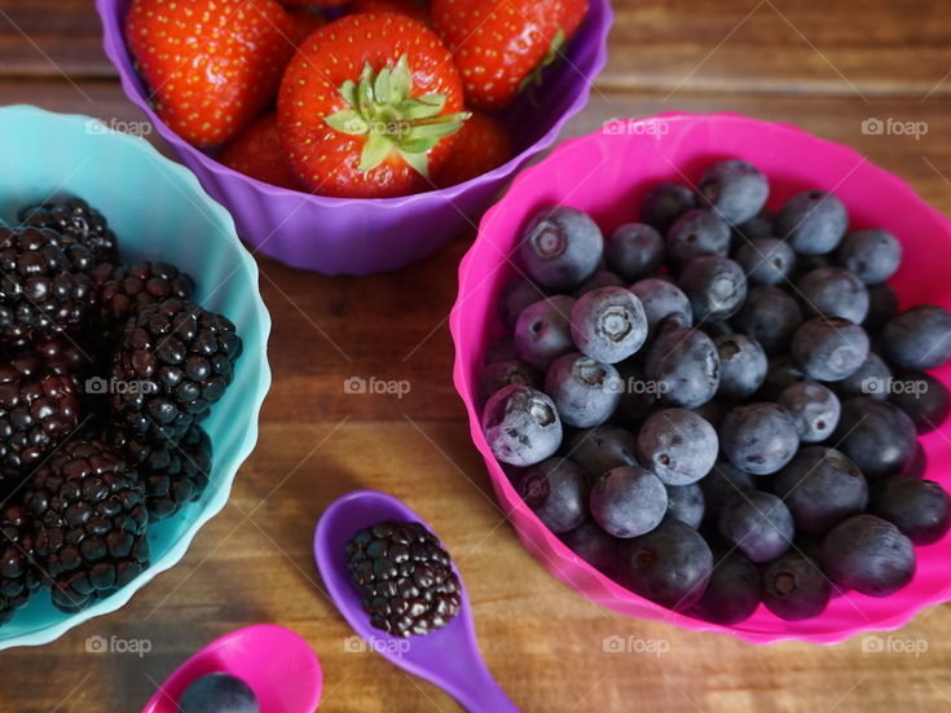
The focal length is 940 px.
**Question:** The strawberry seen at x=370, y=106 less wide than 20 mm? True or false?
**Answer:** false

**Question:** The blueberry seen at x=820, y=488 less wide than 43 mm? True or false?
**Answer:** true

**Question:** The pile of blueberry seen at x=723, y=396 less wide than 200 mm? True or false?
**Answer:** true

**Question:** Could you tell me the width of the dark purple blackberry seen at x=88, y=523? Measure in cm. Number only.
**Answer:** 1.8

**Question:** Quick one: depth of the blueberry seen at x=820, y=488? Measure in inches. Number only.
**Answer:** 6.5

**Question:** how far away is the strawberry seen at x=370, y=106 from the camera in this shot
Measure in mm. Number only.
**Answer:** 172

